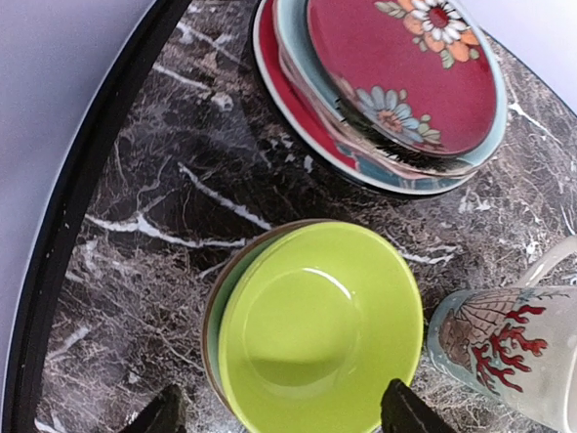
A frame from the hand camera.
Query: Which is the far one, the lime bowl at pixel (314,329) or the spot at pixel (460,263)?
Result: The spot at pixel (460,263)
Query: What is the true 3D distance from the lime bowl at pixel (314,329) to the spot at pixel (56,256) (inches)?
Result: 7.1in
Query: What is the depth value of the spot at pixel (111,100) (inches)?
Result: 8.9in
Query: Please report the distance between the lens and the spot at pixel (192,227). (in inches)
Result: 8.3in
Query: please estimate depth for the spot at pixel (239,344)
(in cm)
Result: 15.9cm
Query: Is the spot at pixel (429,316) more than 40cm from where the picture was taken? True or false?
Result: False
